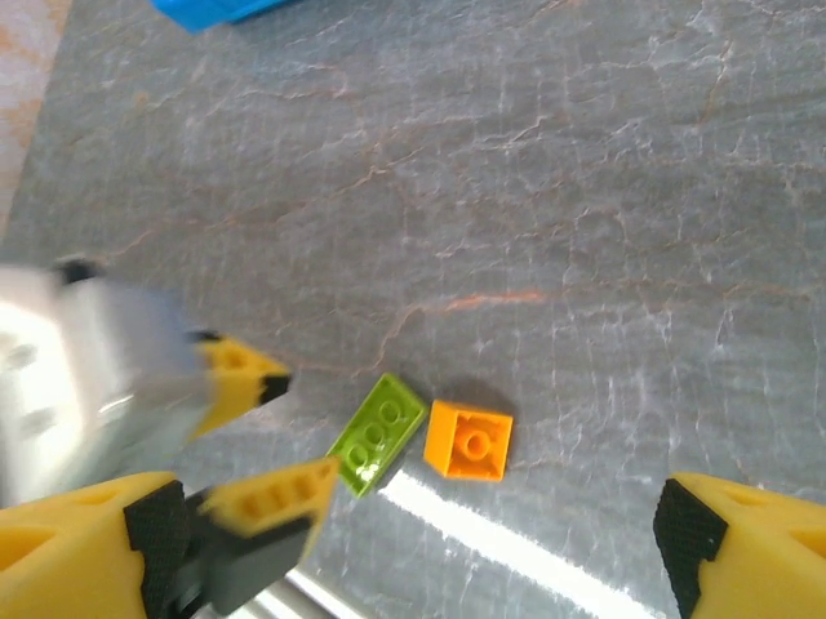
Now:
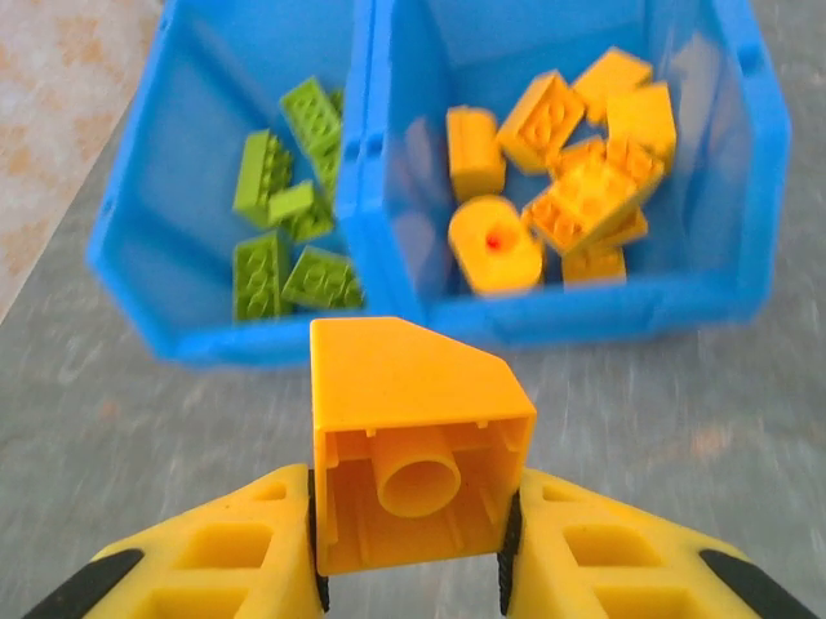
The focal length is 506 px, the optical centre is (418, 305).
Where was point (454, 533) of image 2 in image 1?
moved
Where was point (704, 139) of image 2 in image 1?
out of view
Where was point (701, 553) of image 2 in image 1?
on the gripper
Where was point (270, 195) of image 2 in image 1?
out of view
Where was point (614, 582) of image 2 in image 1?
on the gripper
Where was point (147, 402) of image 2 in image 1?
[166, 85]
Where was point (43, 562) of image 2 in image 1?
[112, 209]
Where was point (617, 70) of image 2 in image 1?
out of view
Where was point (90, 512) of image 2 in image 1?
[137, 170]
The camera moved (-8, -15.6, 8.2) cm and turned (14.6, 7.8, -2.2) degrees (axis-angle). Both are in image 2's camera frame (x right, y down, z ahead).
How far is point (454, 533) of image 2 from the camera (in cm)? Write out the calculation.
In image 1: it moved, so can't triangulate
Estimated depth ≈ 8.4 cm
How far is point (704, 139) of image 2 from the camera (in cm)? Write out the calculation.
In image 1: out of view, so can't triangulate
Estimated depth ≈ 21.9 cm
